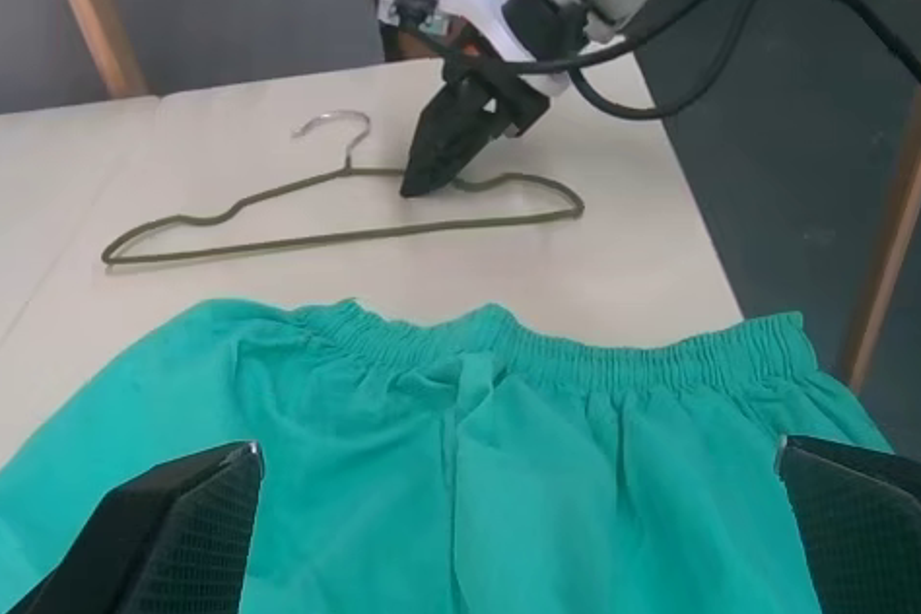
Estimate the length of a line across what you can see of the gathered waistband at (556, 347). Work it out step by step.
True size ≈ 18.4 cm
Edge pixels: (332, 342), (812, 354)
Apparent size = √((812 − 332)² + (354 − 342)²) = 480 px
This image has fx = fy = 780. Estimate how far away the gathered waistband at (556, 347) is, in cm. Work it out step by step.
Depth = focal length × true size ÷ apparent size = 780 × 18.4 ÷ 480 = 29.9 cm
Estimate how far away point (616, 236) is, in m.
0.39
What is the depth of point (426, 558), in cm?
24.5
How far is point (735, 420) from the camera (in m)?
0.26
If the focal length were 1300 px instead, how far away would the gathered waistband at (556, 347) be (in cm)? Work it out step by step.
Depth = focal length × true size ÷ apparent size = 1300 × 18.4 ÷ 480 = 49.8 cm
